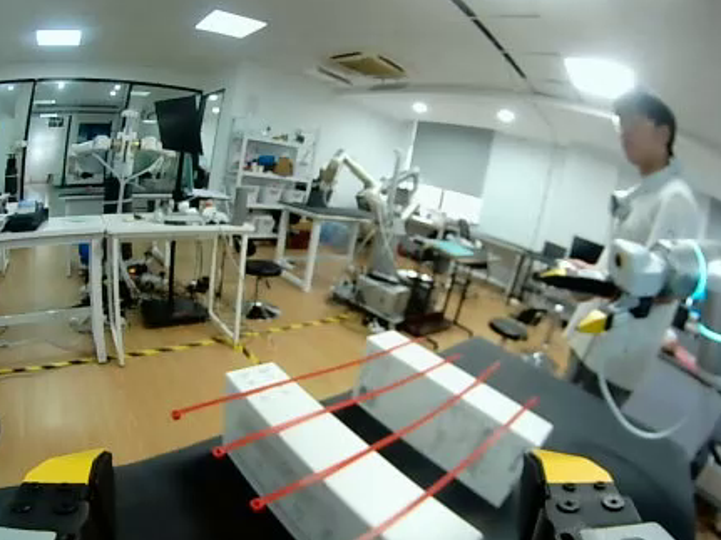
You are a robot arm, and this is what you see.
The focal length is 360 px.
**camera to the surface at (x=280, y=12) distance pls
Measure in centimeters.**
Maybe 257.6 cm.

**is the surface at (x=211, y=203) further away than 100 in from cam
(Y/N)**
N.

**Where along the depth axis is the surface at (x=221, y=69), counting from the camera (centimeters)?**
Depth: 434.2 cm.

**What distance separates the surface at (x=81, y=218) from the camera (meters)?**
1.458 m.

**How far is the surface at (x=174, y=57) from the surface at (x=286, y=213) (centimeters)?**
Estimated: 293.6 cm.

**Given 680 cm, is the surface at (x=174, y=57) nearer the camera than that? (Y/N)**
Y.

